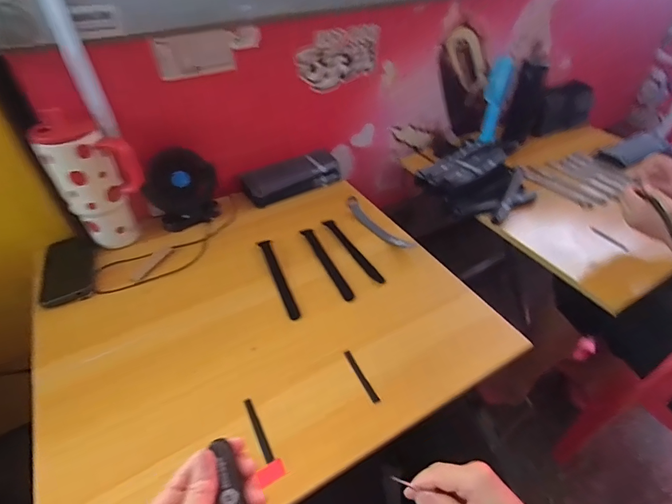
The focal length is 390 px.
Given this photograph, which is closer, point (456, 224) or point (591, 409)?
point (591, 409)

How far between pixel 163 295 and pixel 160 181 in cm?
21.3

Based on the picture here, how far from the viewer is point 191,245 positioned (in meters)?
0.72

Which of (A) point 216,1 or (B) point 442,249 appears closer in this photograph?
(A) point 216,1

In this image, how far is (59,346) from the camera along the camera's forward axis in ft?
1.86

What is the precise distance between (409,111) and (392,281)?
54.6 cm

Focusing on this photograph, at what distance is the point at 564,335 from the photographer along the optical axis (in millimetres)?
1034

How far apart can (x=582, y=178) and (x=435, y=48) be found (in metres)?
0.50

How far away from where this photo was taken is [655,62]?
1.41m

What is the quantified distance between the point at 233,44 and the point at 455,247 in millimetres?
895

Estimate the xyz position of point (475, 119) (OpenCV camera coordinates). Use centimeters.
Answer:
(38.0, -35.9, 102.9)

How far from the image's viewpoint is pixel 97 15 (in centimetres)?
58.1

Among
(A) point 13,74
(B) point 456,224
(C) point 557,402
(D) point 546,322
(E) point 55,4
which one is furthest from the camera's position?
(B) point 456,224

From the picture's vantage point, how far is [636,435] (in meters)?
0.99

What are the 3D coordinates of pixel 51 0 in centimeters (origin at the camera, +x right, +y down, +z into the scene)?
(-38.6, -34.2, 54.7)

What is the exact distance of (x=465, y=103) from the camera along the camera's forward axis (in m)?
1.01

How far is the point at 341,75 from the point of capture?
81.7cm

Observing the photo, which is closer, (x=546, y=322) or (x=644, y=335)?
(x=644, y=335)

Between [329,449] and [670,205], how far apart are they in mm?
667

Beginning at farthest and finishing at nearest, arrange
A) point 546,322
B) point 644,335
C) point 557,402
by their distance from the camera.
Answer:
point 546,322, point 557,402, point 644,335

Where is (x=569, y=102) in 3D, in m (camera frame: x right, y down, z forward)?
(0.723, -0.462, 1.162)

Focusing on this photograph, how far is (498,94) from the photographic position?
0.92 m

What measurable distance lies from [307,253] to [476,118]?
0.66 meters
